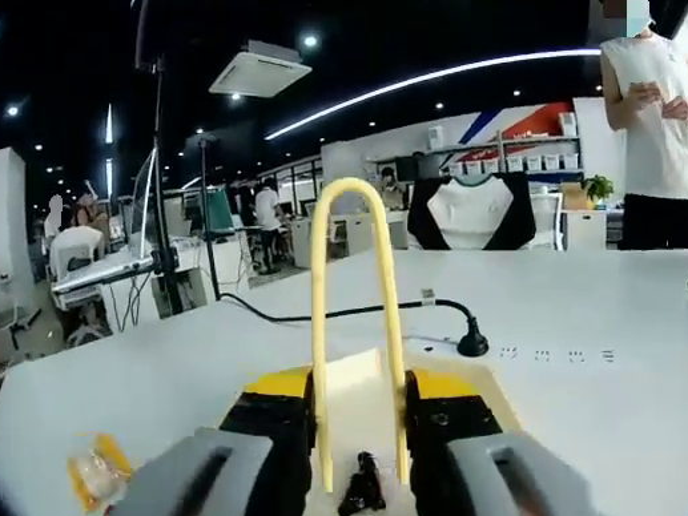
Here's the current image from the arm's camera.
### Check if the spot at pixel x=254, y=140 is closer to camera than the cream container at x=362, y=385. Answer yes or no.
no

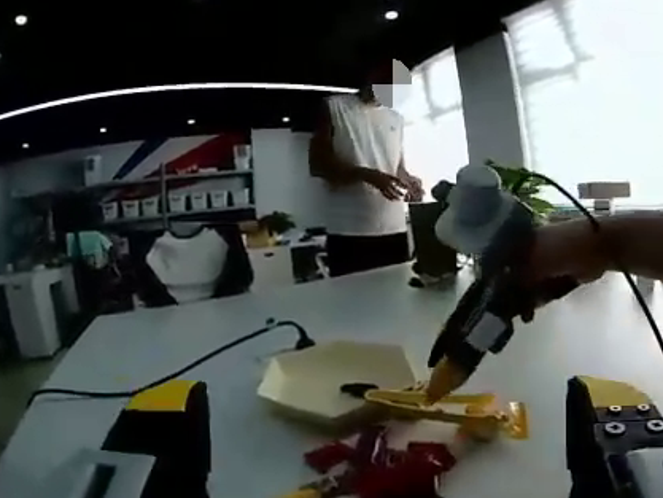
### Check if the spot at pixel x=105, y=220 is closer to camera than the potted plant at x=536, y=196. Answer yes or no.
no

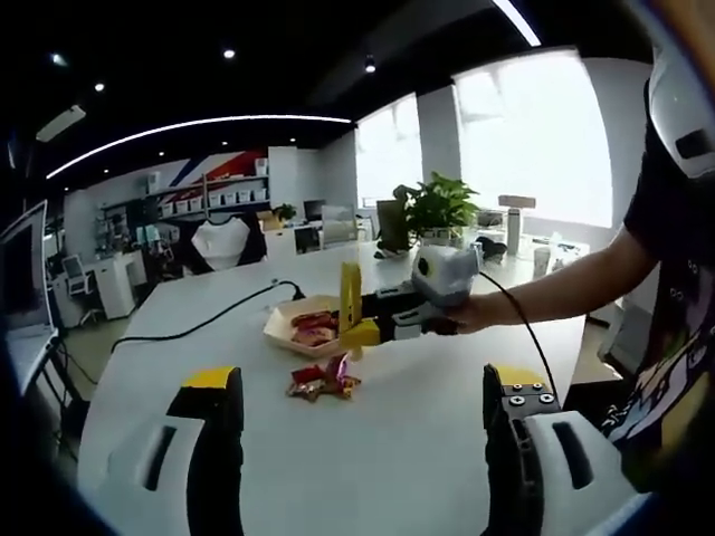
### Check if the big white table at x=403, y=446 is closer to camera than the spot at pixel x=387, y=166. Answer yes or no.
yes

